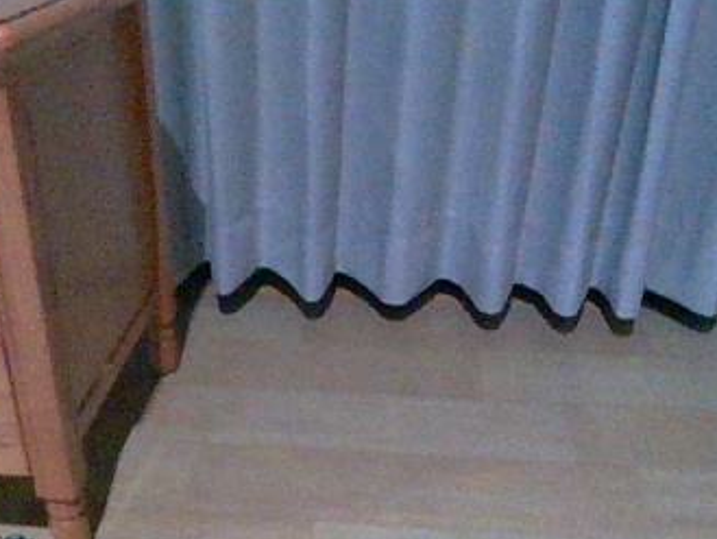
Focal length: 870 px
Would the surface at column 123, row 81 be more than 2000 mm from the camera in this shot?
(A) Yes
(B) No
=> B
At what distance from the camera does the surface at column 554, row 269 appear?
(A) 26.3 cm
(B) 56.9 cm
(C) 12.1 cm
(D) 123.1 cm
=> D
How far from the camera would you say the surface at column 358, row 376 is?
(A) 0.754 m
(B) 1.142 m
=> B
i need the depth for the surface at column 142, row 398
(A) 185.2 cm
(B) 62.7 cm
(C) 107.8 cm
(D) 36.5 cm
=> C
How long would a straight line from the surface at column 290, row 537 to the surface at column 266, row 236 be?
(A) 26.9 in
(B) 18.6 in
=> B
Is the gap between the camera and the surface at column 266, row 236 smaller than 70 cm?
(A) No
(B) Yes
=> A
